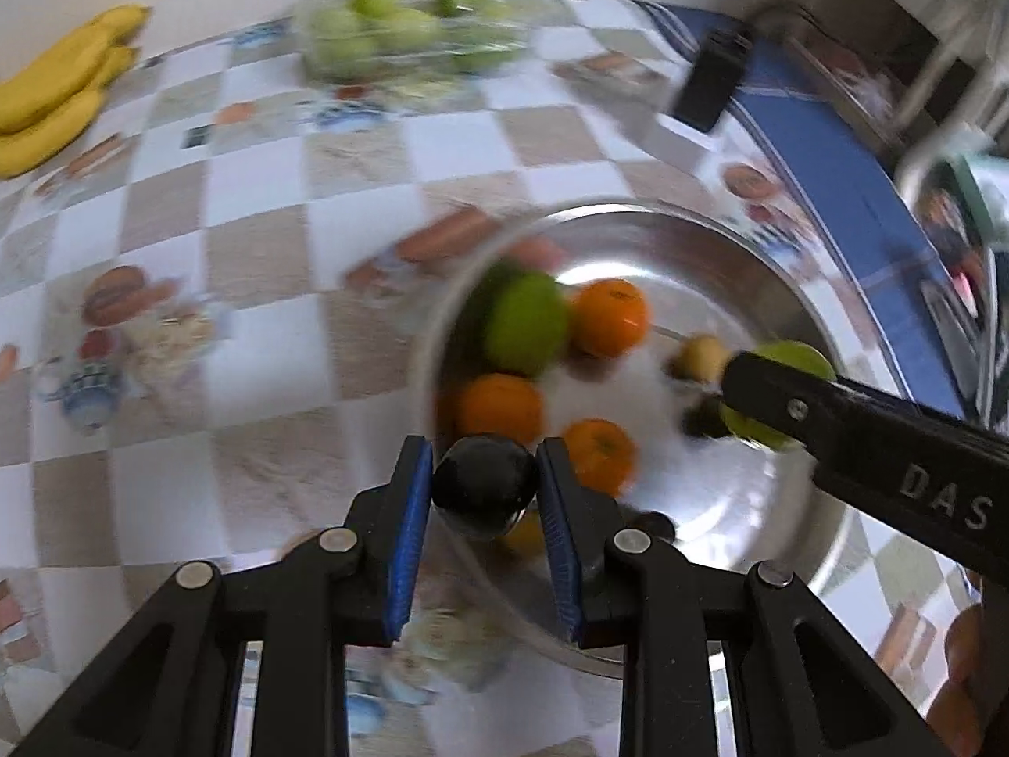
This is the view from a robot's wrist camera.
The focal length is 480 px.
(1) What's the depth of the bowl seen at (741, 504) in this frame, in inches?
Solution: 8.1 inches
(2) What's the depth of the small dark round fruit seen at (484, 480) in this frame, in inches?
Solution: 4.2 inches
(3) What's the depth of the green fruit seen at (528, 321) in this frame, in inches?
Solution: 8.2 inches
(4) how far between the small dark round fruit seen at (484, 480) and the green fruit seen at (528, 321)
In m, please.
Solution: 0.109 metres
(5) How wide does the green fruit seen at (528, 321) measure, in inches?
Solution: 1.4 inches
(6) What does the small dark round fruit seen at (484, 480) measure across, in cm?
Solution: 2.3 centimetres
